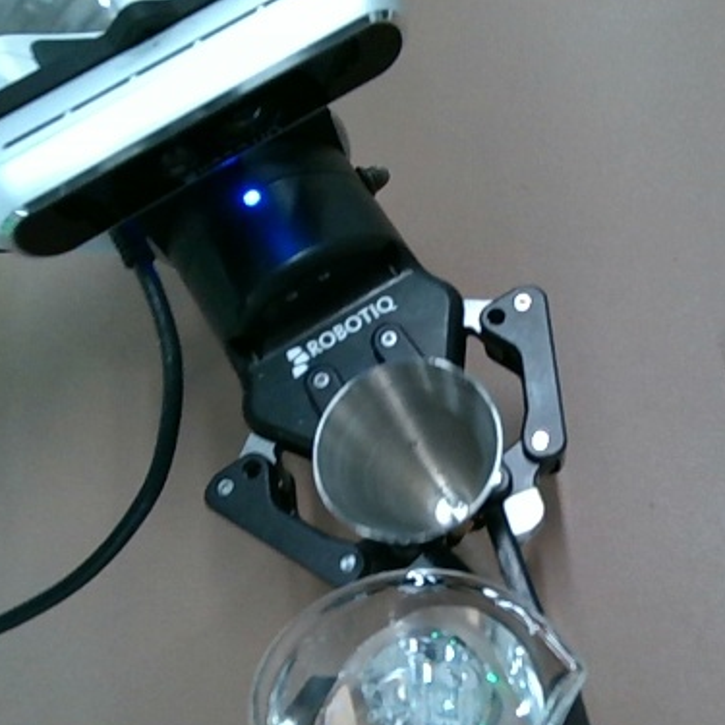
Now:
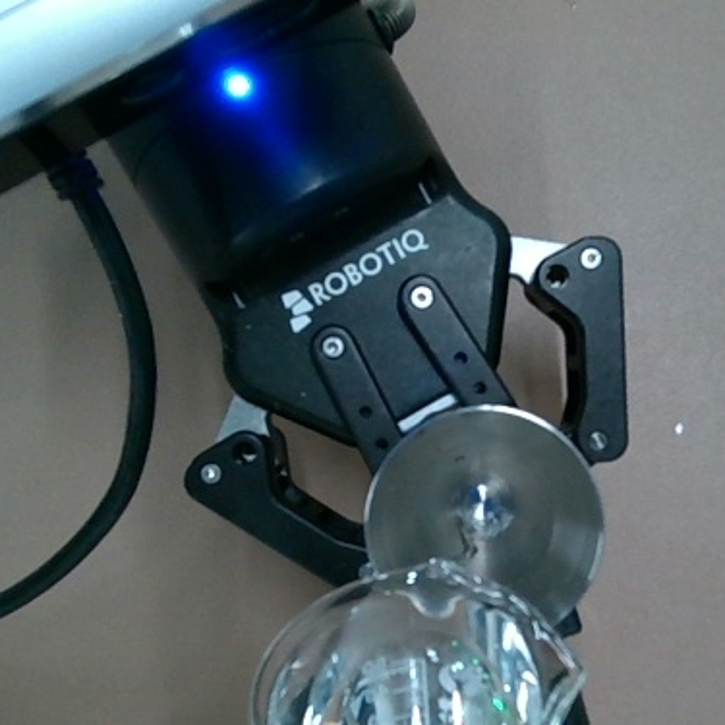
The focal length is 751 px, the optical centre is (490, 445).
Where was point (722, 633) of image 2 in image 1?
[719, 691]
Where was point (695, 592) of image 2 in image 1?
[687, 653]
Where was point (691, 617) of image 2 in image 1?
[686, 678]
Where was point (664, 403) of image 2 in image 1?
[636, 482]
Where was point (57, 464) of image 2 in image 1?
[137, 593]
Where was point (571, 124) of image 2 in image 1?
[533, 271]
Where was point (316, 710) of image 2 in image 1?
moved
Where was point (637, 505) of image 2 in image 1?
[622, 576]
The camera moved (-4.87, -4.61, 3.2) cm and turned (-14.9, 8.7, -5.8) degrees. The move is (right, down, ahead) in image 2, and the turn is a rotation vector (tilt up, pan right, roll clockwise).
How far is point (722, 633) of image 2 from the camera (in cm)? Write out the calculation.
Same point in image 1: (719, 691)
Lens distortion: small
Without the rotation = (719, 691) rotated by (14.9, -8.7, 5.8) degrees = (576, 498)
Parallax in x = 576 − 722 = -146 px
Pixels from centre = 576 − 490 = 86 px
Depth = (focal length × move right − pixels from centre × move ahead) ÷ parallax = (751 × (-4.87) − 86 × 3.2) ÷ (-146) = (-3657.37 − 275.2) ÷ (-146) = -3932.57 ÷ (-146) = 26.9 cm
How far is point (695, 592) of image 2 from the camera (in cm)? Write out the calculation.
Same point in image 1: (687, 653)
Lens distortion: small
Without the rotation = (687, 653) rotated by (14.9, -8.7, 5.8) degrees = (553, 462)
Parallax in x = 553 − 695 = -142 px
Pixels from centre = 553 − 490 = 63 px
Depth = (focal length × move right − pixels from centre × move ahead) ÷ parallax = (751 × (-4.87) − 63 × 3.2) ÷ (-142) = (-3657.37 − 201.6) ÷ (-142) = -3858.97 ÷ (-142) = 27.2 cm
